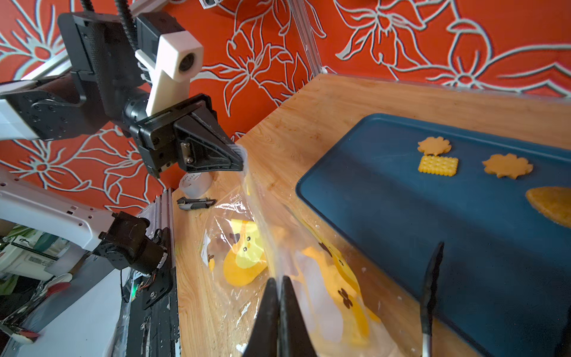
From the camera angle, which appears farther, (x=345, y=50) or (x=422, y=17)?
(x=345, y=50)

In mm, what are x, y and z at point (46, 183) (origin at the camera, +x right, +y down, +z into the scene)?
(-673, 27, 578)

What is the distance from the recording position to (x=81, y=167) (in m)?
0.60

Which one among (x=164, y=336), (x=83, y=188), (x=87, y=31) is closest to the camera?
(x=87, y=31)

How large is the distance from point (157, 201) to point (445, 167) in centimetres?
81.8

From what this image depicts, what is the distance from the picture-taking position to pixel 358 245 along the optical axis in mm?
312

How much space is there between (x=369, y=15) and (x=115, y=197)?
0.93 m

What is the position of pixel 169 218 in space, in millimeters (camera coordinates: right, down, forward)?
(-334, 128, 612)

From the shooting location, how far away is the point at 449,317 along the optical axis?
220 mm

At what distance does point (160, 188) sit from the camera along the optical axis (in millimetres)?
734

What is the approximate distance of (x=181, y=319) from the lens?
0.37 m

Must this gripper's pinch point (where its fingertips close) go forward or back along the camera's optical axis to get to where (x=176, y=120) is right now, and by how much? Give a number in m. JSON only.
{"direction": "forward", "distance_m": 0.118}

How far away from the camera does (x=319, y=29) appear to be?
2.308 feet

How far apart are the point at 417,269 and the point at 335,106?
454 mm

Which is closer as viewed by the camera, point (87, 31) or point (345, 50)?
point (87, 31)

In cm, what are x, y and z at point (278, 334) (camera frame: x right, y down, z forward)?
(0.0, 5.2, 7.0)

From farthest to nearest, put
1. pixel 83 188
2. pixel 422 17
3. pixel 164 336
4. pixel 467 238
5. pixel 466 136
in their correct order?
pixel 83 188
pixel 422 17
pixel 164 336
pixel 466 136
pixel 467 238

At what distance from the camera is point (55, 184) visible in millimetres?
588

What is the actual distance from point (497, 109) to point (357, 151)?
239 mm

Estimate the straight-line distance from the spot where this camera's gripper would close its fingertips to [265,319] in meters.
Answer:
0.03

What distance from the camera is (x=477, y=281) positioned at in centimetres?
22.8

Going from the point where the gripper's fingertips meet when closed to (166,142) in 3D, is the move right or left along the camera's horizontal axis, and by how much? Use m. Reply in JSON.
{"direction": "left", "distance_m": 0.120}

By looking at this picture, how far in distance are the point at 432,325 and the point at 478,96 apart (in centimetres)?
40.4

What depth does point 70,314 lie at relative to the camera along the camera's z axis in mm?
530

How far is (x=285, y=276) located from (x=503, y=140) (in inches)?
16.39

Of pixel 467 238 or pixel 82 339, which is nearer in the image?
pixel 467 238

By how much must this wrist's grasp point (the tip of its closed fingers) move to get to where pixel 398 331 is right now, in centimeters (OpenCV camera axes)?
(13.9, 12.0, 13.8)
